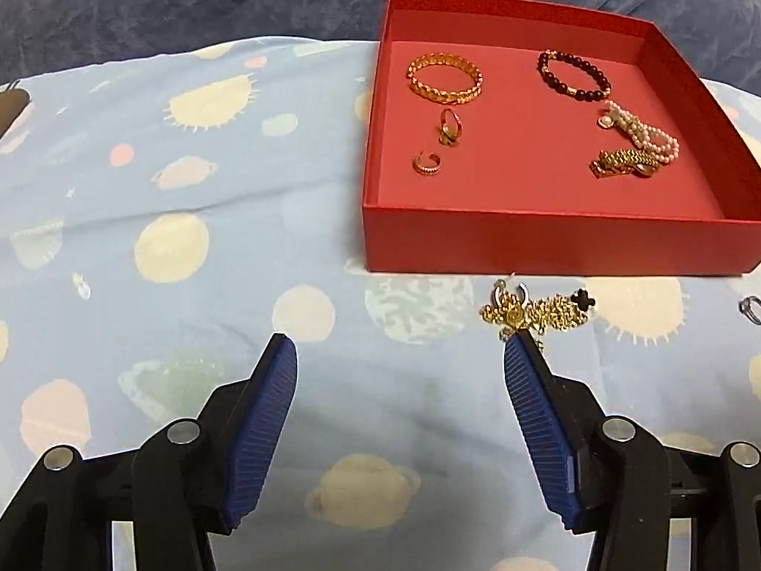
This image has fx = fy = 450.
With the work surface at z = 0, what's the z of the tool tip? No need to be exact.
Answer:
0.06 metres
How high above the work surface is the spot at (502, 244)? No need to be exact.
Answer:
0.03 metres
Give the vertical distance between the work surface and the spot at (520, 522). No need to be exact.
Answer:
0.00 metres
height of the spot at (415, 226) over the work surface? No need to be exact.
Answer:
0.04 metres
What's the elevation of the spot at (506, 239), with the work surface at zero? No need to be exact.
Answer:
0.03 metres
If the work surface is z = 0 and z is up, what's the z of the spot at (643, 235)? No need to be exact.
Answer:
0.04 metres
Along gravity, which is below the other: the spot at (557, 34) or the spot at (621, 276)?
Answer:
the spot at (621, 276)
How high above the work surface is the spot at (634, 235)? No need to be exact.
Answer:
0.04 metres
